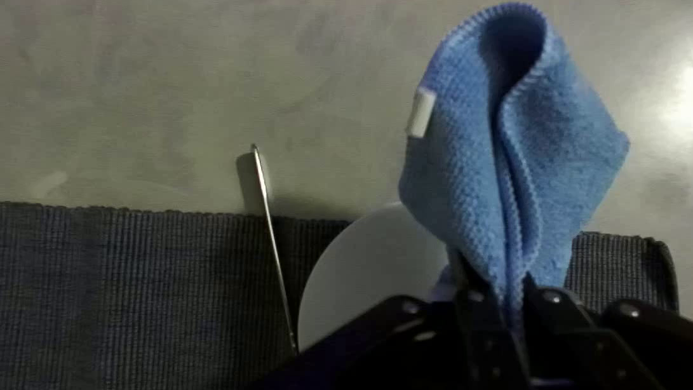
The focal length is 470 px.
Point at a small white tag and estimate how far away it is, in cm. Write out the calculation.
Location: (420, 112)
Endpoints: (413, 138), (427, 89)
Size in the image = √((427 − 413)² + (138 − 89)²) = 51 px
Real size ≈ 1.5 cm
Depth = focal length × real size ÷ size in the image = 470 × 1.5 ÷ 51 = 13.8 cm
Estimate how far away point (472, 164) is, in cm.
13.6
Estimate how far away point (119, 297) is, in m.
0.250
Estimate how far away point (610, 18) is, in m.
0.274
